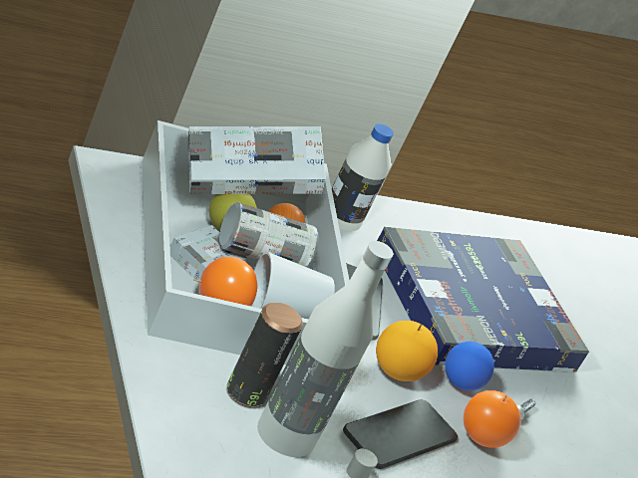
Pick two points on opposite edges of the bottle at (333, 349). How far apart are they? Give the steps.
True span ~ 7.4 cm
Endpoints: (302, 333), (359, 362)
Span in pixels = sqrt((359 - 302)**2 + (362 - 333)**2) = 64 px
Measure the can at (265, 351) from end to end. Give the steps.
True span ~ 13.9 cm
Endpoints: (241, 404), (287, 306)
Span in pixels = sqrt((287 - 241)**2 + (404 - 306)**2) = 108 px
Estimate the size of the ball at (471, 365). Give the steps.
True span ~ 6.5 cm
Endpoints: (445, 365), (493, 365)
Span in pixels = 493 - 445 = 48 px
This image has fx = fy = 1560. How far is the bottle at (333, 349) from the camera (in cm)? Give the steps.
Depth = focal length * true span / span in pixels = 1560 * 7.4 / 64 = 180.4 cm
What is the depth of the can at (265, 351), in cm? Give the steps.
Depth = focal length * true span / span in pixels = 1560 * 13.9 / 108 = 200.8 cm
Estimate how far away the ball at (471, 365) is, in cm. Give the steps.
Depth = focal length * true span / span in pixels = 1560 * 6.5 / 48 = 211.2 cm
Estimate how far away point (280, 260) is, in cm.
203.8
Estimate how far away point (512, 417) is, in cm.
200.8
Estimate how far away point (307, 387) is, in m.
1.825
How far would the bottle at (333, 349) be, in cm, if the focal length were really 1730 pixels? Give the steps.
Depth = focal length * true span / span in pixels = 1730 * 7.4 / 64 = 200.0 cm
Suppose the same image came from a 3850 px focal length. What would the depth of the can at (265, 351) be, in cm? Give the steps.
Depth = focal length * true span / span in pixels = 3850 * 13.9 / 108 = 495.5 cm
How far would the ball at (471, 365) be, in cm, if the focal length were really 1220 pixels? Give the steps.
Depth = focal length * true span / span in pixels = 1220 * 6.5 / 48 = 165.2 cm
